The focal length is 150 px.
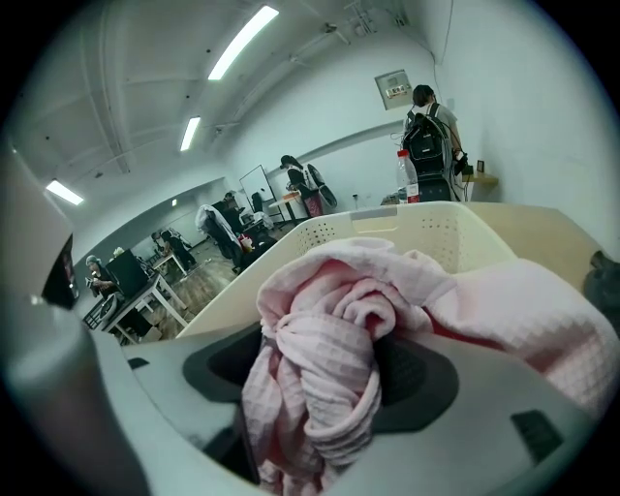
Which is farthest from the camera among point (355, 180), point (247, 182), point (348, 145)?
point (247, 182)

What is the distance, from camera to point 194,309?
183.0 cm

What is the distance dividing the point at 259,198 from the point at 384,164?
3.12 metres

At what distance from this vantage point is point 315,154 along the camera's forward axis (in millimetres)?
2607

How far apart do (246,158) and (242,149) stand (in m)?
0.27

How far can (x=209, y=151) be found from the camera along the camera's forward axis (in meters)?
3.60

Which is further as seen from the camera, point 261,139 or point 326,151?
point 261,139

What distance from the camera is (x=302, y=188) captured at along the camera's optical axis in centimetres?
237.5

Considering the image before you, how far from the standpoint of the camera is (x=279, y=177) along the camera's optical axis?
3.31m

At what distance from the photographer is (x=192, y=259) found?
12.517ft

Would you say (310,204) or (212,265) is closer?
(310,204)

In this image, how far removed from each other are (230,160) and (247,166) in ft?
2.81

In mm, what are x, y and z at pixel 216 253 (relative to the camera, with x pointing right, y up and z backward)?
(-3011, -70, -4112)

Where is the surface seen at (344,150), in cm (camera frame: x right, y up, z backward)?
(57.1, 181.4, -231.2)

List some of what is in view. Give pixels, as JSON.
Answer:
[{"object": "basket wall", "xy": [388, 227]}, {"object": "cloth", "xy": [324, 335]}]

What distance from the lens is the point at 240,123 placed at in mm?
2764

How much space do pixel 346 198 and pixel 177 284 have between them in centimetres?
465.6

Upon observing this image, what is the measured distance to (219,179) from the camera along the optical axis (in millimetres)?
4204
